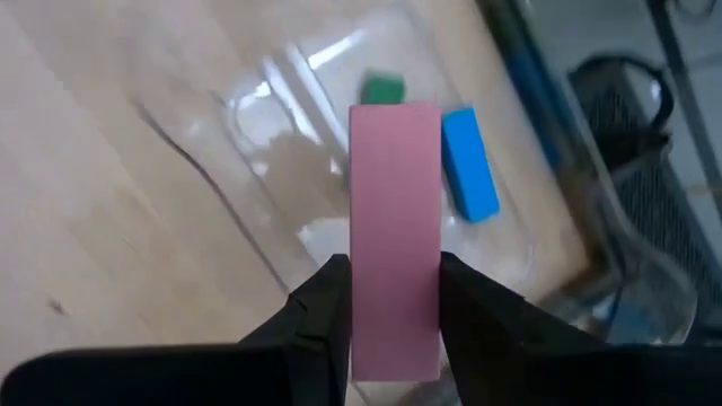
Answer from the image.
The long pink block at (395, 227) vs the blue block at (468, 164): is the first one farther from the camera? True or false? False
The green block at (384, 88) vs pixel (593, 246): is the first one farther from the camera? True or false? False
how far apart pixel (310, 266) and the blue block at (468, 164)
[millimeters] 125mm
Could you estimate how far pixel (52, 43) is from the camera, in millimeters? 201mm
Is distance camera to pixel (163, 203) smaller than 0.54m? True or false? True
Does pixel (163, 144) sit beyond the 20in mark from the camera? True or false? False
